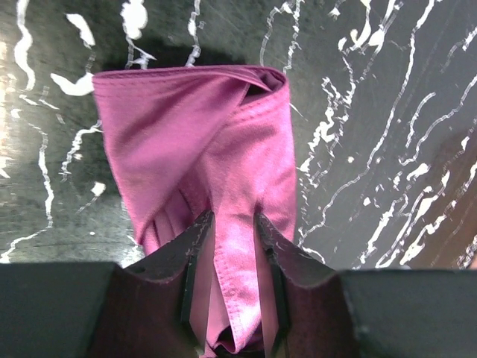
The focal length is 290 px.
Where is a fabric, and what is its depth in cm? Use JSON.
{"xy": [199, 137], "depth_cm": 13.3}
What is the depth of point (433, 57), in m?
0.183
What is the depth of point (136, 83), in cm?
11.7
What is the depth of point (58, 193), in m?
0.132
